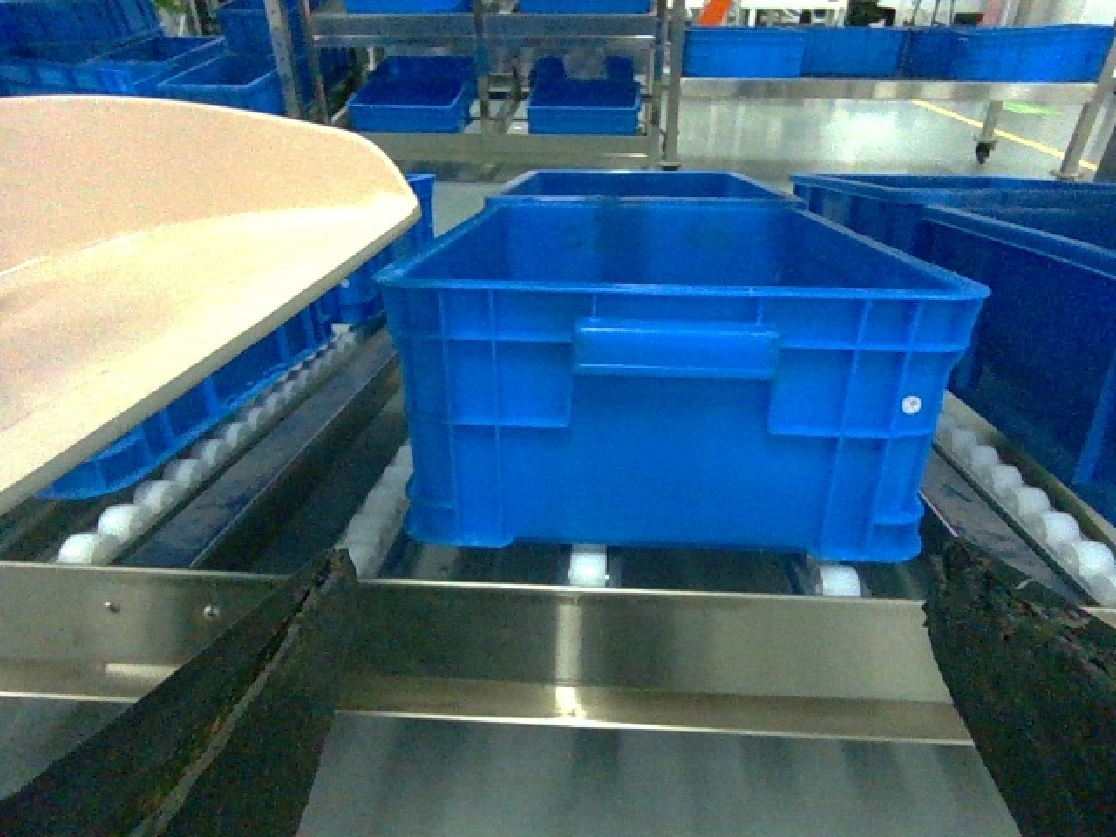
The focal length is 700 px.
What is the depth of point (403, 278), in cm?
36.0
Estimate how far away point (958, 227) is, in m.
0.66
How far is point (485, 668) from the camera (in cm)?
38.2
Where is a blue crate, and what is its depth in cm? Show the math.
Pixel: (653, 374)
Edges: (403, 365), (944, 385)
Size in the image = sqrt((944 - 403)**2 + (385 - 365)**2) = 541 px
Actual size ~ 28.8 cm
Distance = focal length * actual size / size in the image = 700 * 28.8 / 541 = 37.3 cm
